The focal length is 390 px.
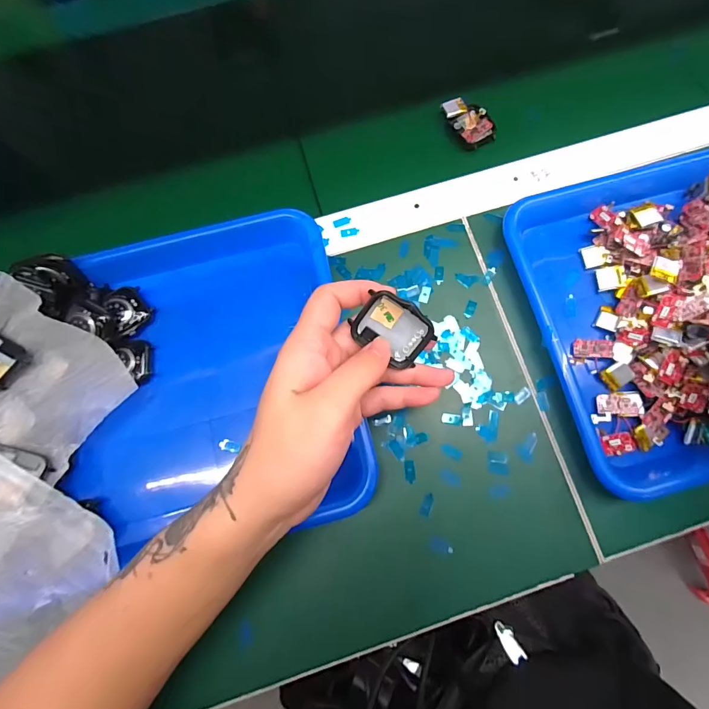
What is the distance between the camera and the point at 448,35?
837 mm

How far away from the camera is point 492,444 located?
307mm

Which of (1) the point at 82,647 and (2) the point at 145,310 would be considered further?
(2) the point at 145,310

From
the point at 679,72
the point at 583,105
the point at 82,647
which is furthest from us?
the point at 583,105

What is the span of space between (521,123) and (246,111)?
600mm

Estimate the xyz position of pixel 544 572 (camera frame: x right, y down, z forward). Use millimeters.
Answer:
(141, 159, 285)

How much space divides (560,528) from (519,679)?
13.2 cm

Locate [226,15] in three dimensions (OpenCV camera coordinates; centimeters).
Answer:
(-23.0, -61.9, 69.2)

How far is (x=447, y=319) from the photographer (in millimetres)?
327

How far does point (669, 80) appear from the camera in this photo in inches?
14.41

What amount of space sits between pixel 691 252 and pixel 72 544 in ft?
1.664

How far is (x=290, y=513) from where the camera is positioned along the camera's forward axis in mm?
204

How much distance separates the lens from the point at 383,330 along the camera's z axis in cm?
24.2

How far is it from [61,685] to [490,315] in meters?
0.349

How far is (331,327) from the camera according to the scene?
224mm

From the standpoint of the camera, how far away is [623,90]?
0.393 meters

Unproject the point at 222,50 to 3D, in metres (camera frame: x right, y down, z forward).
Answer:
(-0.246, -0.578, 0.726)

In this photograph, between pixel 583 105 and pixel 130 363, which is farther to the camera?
pixel 583 105

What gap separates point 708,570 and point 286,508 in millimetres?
1032

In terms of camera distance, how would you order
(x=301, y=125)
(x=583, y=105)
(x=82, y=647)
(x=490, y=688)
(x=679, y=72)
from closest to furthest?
(x=82, y=647), (x=490, y=688), (x=679, y=72), (x=583, y=105), (x=301, y=125)

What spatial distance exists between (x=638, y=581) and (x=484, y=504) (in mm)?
965

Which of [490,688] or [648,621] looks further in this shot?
[648,621]

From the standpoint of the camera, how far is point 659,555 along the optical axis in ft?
3.027
